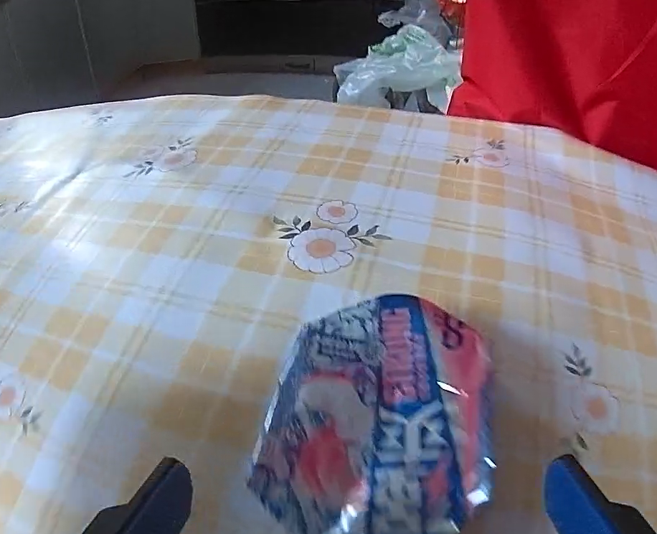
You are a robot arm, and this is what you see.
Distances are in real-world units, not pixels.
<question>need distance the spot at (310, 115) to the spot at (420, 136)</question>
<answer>The distance is about 4.2 in.</answer>
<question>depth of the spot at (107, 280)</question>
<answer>That's 10.3 in.</answer>
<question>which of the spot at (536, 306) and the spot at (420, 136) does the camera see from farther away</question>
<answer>The spot at (420, 136) is further.</answer>
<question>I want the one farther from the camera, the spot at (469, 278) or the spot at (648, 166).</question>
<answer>The spot at (648, 166) is the more distant one.</answer>
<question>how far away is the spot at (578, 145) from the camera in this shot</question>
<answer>14.3 in or so.</answer>
